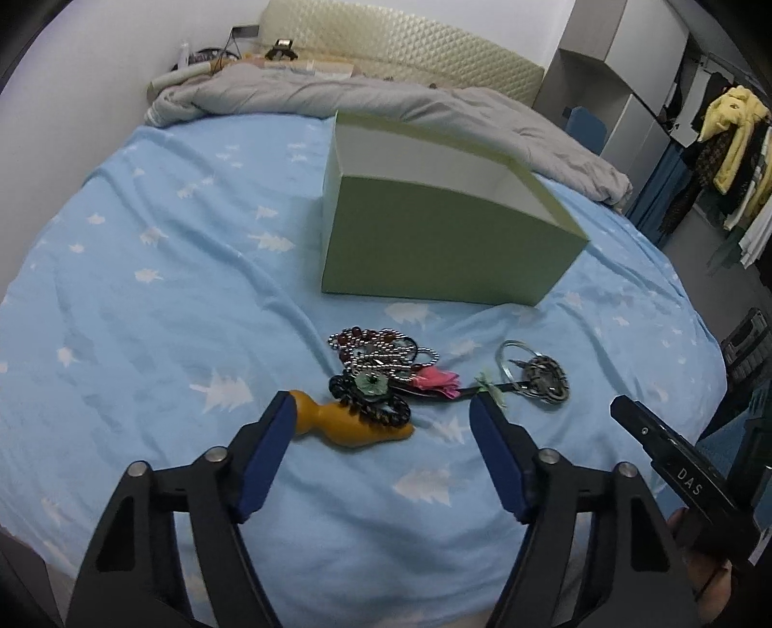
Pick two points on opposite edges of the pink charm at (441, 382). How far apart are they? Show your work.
Actual size ~ 3.2 cm
Opposite edges: (415, 374), (458, 387)
Apparent size = sqrt((458 - 415)**2 + (387 - 374)**2) = 45 px
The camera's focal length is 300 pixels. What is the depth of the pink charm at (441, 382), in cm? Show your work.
Depth = focal length * actual size / apparent size = 300 * 3.2 / 45 = 21.3 cm
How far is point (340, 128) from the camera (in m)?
0.276
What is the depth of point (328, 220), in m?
0.215
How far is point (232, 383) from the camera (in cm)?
17.3
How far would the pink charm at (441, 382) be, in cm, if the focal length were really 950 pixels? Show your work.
Depth = focal length * actual size / apparent size = 950 * 3.2 / 45 = 67.6 cm
